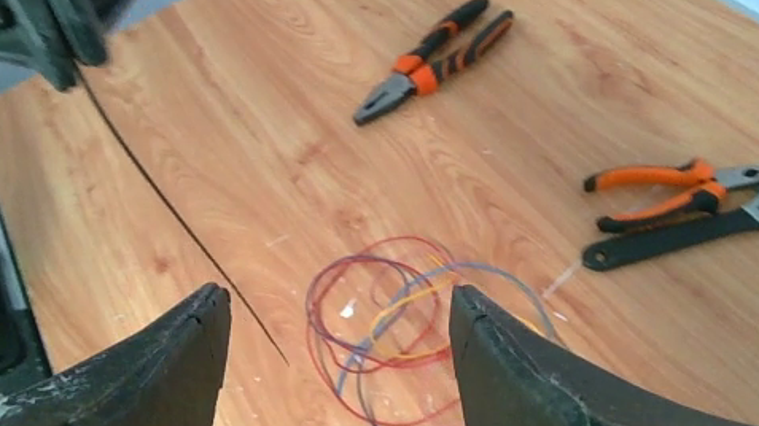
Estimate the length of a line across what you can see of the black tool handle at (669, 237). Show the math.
Physical size ≈ 13.2 cm
Edges: (582, 261), (751, 216)
Size in the image = √((751 − 582)² + (261 − 216)²) = 175 px
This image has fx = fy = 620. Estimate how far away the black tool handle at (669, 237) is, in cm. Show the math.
Depth = focal length × physical size ÷ size in the image = 620 × 13.2 ÷ 175 = 46.8 cm
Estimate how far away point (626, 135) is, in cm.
53.6
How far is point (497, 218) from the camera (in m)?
0.513
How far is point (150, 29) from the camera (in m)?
0.737
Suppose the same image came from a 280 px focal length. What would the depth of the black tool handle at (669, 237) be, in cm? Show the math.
Depth = focal length × physical size ÷ size in the image = 280 × 13.2 ÷ 175 = 21.1 cm
